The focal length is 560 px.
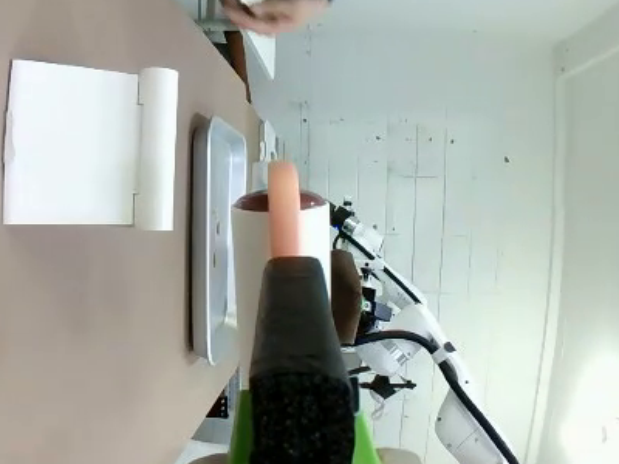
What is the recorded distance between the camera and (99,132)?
335 mm

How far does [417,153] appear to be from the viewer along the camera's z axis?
12.442 feet

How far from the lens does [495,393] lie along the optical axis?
3.824 metres

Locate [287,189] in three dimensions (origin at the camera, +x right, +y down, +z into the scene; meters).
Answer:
(-0.008, -0.015, 0.198)

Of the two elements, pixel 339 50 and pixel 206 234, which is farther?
pixel 339 50

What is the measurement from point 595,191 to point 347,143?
66.13 inches

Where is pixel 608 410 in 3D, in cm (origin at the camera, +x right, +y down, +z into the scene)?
(172.7, 99.8, 278.9)

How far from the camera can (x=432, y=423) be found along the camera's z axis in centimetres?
372.2

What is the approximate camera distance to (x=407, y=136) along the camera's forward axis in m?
3.792

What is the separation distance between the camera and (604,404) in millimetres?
2864

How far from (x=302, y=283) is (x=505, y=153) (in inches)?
153.68

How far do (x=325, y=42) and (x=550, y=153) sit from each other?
177.1 cm

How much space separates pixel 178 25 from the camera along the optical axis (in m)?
0.651

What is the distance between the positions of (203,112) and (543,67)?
3.602 metres

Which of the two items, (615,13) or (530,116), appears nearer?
(615,13)

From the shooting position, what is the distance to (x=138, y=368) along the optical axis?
21.67 inches
